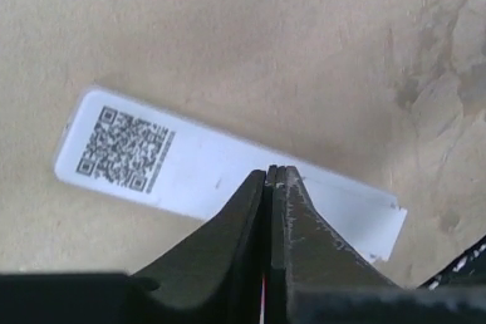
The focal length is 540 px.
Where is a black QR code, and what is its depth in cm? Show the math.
Pixel: (123, 157)
Edge pixels: (89, 138), (160, 163)
Apparent size = √((160 - 89)² + (163 - 138)²) = 75 px
Physical size ≈ 2.7 cm
Distance from the camera = focal length × physical size / apparent size = 540 × 2.7 / 75 = 19.4 cm
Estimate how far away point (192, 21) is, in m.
0.22
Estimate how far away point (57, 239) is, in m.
0.21
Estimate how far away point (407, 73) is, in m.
0.27
